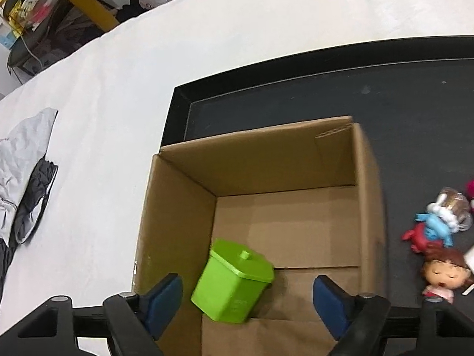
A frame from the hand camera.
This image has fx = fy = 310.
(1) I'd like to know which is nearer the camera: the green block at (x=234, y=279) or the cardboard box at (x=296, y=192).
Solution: Going with the green block.
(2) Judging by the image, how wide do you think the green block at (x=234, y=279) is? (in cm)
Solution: 5 centimetres
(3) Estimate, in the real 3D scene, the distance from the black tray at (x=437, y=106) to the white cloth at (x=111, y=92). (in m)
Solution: I get 0.50 metres.
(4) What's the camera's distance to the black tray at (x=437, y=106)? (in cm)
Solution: Its depth is about 25 centimetres.
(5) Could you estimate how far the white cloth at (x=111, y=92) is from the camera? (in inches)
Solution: The camera is 19 inches from the white cloth at (x=111, y=92).
